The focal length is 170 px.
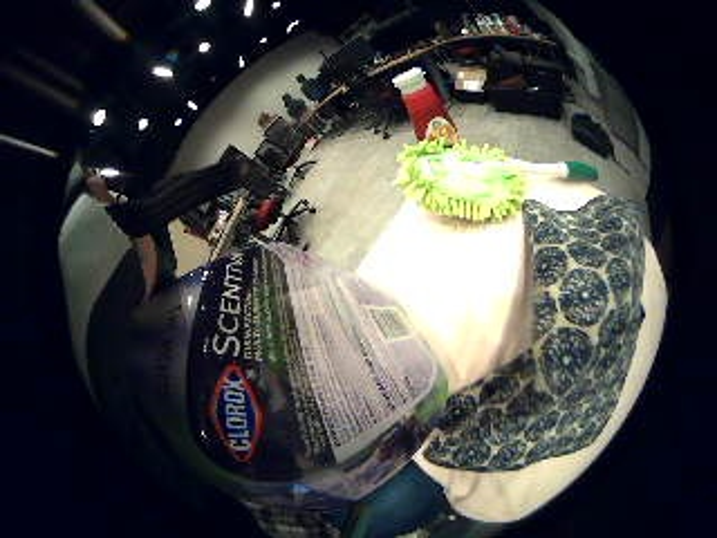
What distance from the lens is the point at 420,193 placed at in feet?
0.729

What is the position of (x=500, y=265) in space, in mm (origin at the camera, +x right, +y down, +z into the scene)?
(175, 8, 179)

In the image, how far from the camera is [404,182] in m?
0.230

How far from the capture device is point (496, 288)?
175mm

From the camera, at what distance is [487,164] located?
19.0 cm

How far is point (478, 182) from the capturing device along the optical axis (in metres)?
0.188

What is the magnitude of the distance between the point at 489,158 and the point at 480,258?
15.7cm

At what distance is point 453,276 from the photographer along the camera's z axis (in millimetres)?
215

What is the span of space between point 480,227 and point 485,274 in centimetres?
7.2

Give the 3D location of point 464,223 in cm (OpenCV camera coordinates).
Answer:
(15.4, -5.5, 23.1)

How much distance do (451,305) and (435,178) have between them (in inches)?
6.99

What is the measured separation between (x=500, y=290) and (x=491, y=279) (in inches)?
0.74

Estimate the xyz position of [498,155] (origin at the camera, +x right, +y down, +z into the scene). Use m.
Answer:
(0.208, -0.160, 0.187)

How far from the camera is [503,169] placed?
0.582 ft

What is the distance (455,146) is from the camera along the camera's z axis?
0.718 feet

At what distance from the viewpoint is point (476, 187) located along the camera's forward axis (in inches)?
7.44

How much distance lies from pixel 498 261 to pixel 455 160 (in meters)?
0.158
